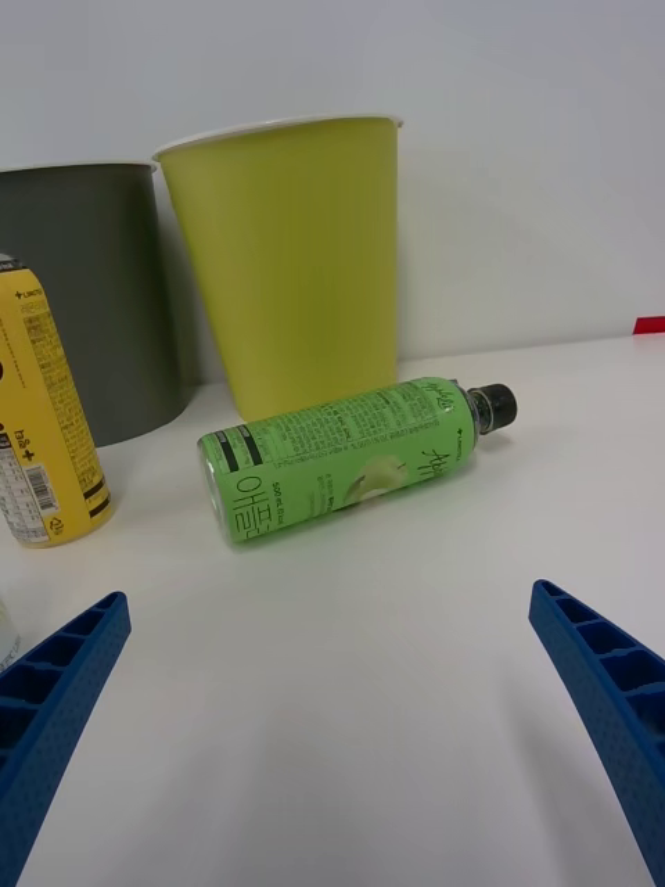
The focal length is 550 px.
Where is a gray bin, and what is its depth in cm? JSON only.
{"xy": [96, 247], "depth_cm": 43.1}
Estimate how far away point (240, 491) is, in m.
0.285
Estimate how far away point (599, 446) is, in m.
0.368
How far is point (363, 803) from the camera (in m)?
0.170
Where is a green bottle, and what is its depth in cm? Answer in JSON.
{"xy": [263, 476], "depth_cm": 28.9}
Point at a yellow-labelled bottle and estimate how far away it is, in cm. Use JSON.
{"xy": [51, 476], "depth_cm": 32.3}
